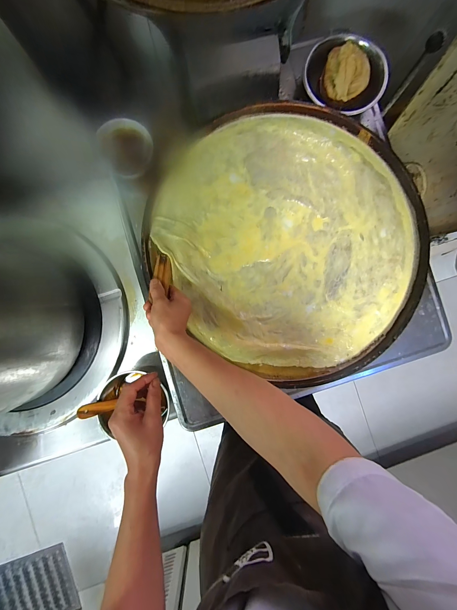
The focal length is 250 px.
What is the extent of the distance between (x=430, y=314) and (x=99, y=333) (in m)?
0.78

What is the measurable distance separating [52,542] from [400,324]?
1.66 metres

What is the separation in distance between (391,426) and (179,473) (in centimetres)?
107.7

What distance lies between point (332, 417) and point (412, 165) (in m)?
1.16

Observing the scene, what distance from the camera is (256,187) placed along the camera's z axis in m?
0.49

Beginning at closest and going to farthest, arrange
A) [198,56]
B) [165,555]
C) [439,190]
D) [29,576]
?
[198,56] → [439,190] → [165,555] → [29,576]

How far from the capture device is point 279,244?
49.0 centimetres

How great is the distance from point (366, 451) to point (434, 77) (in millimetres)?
1469

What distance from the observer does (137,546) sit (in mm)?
281

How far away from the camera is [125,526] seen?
0.958 feet

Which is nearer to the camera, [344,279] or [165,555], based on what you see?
[344,279]

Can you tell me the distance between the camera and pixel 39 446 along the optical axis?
2.494 feet

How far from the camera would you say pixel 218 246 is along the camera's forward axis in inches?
19.06

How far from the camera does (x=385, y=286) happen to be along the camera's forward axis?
49.7cm

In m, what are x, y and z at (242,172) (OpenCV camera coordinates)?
(0.027, -0.259, 0.492)

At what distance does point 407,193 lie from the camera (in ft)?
1.64

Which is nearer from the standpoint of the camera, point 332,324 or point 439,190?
point 332,324

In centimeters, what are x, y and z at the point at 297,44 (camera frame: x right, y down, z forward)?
(15.6, -59.0, 57.1)

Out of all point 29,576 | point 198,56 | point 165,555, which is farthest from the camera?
point 29,576

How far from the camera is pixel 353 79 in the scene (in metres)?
0.51

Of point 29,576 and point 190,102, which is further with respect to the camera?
point 29,576

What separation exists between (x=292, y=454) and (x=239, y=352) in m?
0.24

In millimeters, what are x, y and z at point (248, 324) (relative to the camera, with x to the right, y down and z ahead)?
(38, 38, 475)
